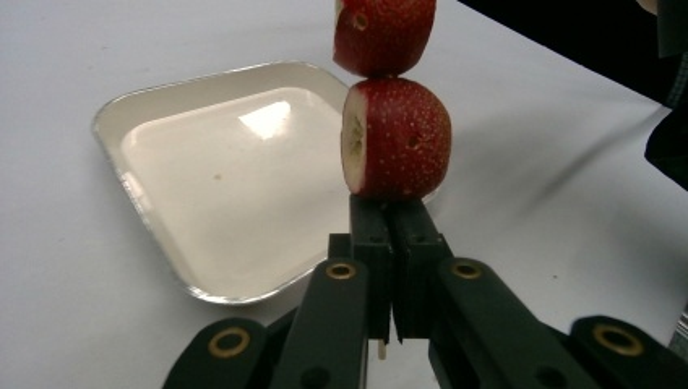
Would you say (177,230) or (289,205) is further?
(289,205)

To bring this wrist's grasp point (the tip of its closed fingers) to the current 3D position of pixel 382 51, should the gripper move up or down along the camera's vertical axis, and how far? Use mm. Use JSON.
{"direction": "up", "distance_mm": 43}

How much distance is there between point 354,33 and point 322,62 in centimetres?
22.6

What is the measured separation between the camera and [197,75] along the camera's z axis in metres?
0.25

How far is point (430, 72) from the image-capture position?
329 mm

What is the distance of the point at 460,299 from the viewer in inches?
2.45

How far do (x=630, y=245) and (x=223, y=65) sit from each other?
0.30 meters

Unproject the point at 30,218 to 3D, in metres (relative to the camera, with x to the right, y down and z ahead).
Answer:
(-0.140, 0.011, 0.156)

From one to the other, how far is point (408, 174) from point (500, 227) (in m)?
0.14

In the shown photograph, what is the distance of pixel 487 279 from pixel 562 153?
257 millimetres

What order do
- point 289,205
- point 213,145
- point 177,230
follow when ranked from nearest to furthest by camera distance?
point 177,230
point 289,205
point 213,145

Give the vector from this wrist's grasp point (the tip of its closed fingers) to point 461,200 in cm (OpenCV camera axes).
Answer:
(6.2, -0.3, 10.3)

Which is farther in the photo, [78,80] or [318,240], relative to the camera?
[78,80]

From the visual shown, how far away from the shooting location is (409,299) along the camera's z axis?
0.08 meters

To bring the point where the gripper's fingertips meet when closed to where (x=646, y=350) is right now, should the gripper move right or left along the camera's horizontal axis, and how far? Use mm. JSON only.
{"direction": "right", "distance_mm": 35}

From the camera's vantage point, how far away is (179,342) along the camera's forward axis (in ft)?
0.43

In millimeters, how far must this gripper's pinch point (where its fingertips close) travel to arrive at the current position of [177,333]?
91

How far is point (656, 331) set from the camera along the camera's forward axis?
175mm

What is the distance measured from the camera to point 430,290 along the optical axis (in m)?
0.07

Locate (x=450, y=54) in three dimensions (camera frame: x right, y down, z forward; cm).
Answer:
(11.3, -14.7, 36.8)

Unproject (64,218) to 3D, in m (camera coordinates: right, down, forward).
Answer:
(-0.127, 0.011, 0.159)

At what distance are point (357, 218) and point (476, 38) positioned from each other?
16.07 inches

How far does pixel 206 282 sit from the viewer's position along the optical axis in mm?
148

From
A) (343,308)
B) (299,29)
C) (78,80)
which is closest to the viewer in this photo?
(343,308)

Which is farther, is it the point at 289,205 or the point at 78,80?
the point at 78,80

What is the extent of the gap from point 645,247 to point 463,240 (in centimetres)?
12.3

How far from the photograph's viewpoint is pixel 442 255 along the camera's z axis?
0.257 ft
